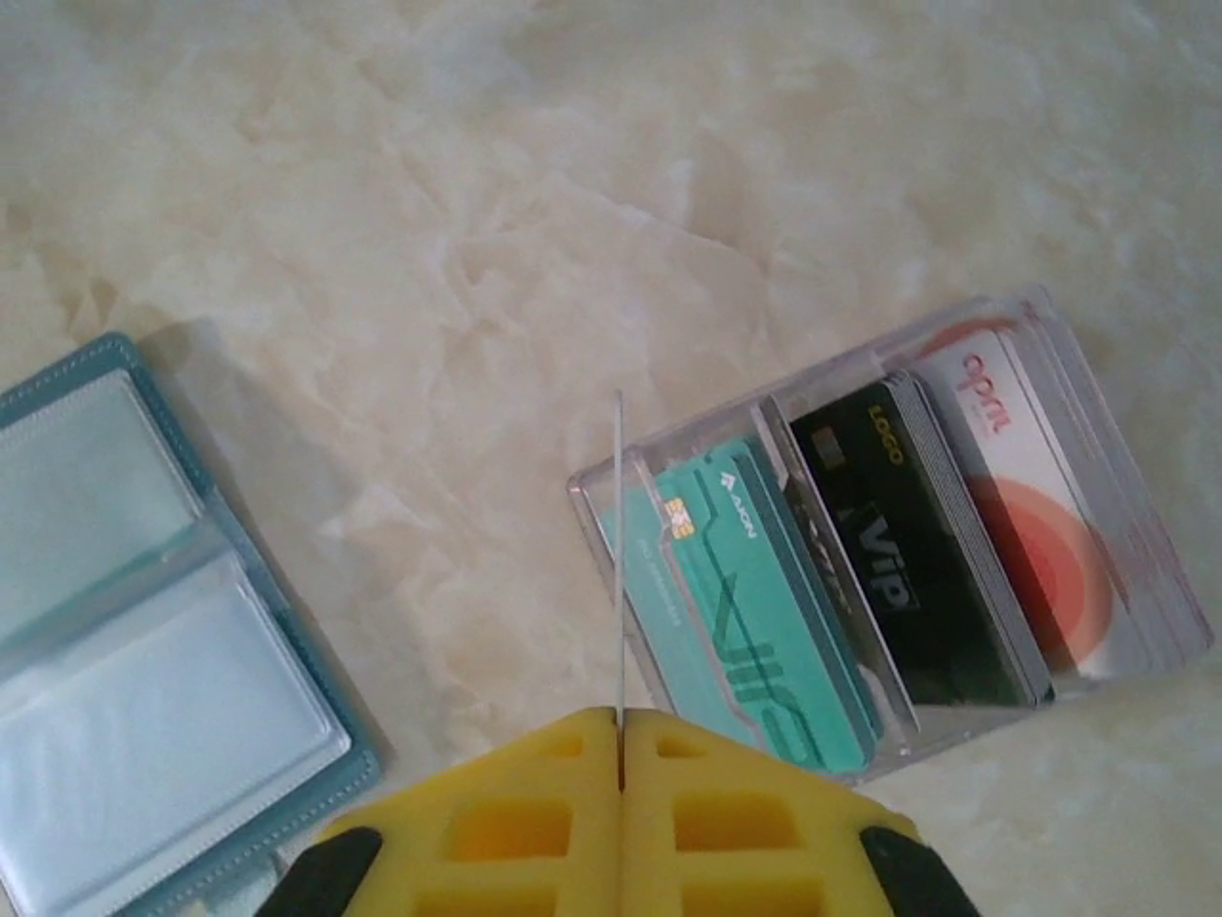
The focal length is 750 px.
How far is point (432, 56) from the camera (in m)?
0.26
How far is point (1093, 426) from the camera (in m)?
0.17
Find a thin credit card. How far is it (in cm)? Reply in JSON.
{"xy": [927, 597], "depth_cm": 19.2}
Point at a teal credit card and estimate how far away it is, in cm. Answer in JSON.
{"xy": [732, 602], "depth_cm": 20.4}
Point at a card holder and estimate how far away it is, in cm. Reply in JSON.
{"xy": [180, 730], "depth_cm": 21.4}
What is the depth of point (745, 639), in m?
0.20
